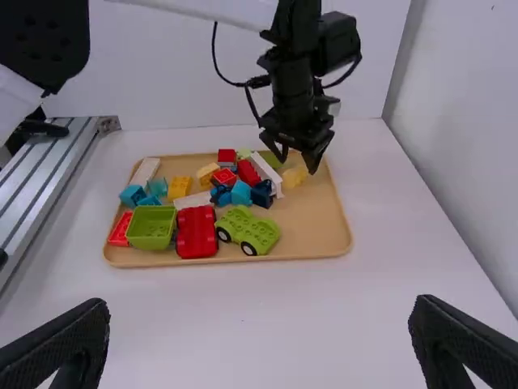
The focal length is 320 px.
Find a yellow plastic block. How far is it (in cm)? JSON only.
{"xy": [180, 184], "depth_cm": 56.7}
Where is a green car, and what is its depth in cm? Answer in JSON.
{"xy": [256, 234], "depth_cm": 47.6}
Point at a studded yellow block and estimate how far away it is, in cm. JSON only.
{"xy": [294, 176], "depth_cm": 57.4}
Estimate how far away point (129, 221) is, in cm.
51.6
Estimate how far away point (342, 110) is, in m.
0.75
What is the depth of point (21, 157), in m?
0.62
